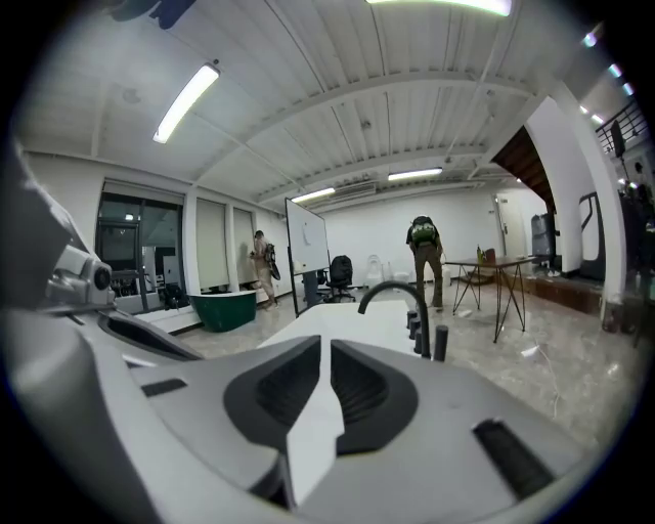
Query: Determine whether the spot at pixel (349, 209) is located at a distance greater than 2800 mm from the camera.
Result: Yes
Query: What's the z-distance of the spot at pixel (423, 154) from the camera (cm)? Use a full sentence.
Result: From the lens, the spot at pixel (423, 154) is about 245.6 cm away.
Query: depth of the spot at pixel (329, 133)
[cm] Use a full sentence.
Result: Measured from the camera, the spot at pixel (329, 133) is 211.8 cm away.
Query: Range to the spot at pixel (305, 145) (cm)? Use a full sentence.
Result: From the lens, the spot at pixel (305, 145) is about 236.9 cm away.
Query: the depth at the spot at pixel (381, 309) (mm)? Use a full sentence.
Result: The estimated depth of the spot at pixel (381, 309) from the camera is 1053 mm.
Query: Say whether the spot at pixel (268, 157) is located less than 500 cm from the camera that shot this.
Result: Yes
